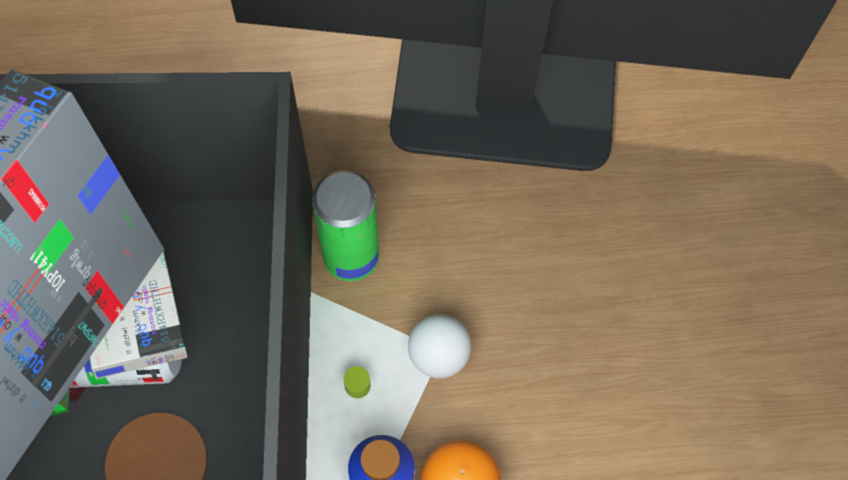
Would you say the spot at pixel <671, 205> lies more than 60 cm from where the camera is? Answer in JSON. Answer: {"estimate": true}
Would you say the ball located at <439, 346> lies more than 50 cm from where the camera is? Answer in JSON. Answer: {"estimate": true}
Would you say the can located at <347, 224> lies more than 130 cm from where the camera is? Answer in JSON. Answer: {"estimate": false}
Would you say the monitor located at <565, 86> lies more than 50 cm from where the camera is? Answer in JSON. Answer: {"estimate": true}
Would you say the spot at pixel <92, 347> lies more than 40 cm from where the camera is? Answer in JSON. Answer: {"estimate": true}
